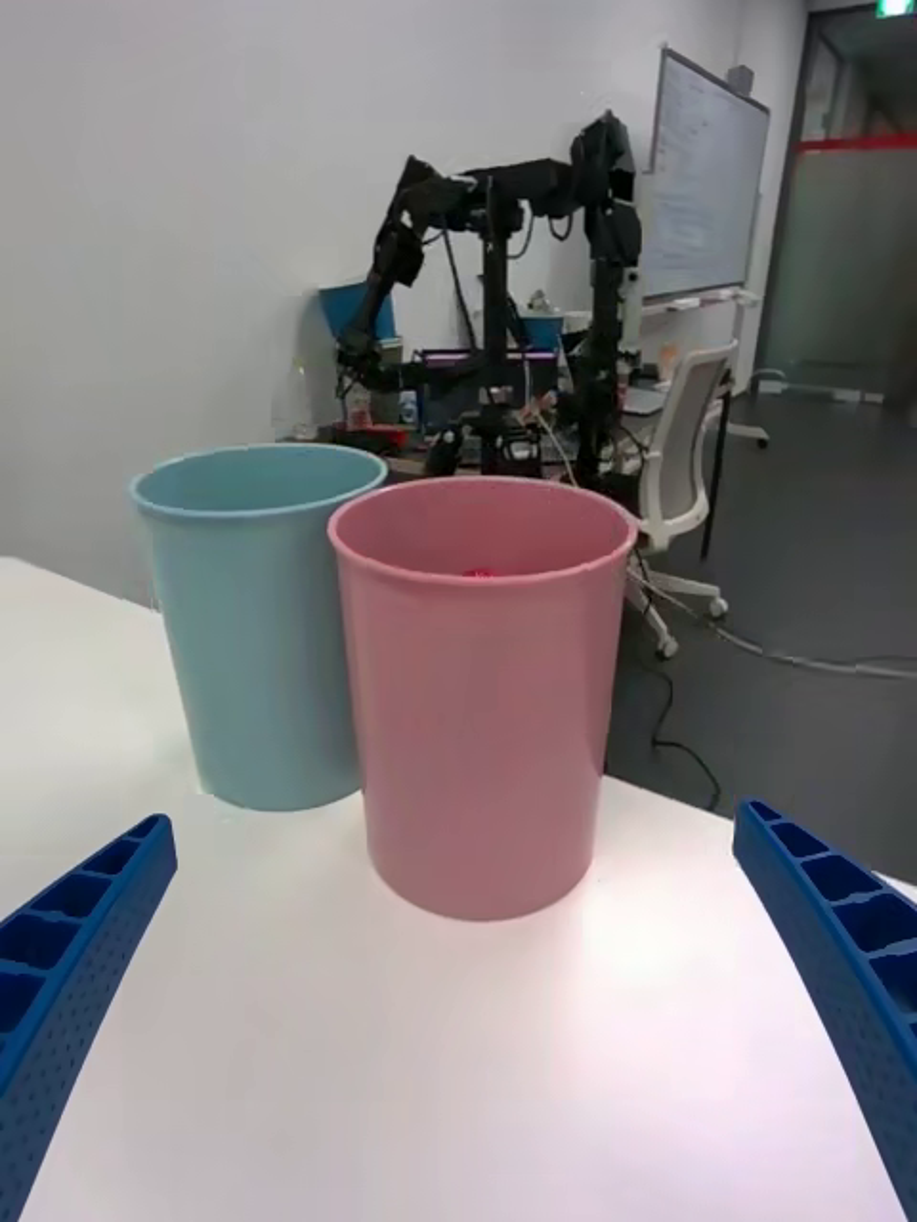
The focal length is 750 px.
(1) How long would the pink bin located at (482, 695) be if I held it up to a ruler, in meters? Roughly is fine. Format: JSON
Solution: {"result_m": 0.27}
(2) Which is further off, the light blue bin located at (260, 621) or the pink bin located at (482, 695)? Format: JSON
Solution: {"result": "light blue bin"}
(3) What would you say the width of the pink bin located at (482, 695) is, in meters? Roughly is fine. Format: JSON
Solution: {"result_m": 0.14}
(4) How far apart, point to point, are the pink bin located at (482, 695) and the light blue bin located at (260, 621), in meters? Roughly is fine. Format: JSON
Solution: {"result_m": 0.16}
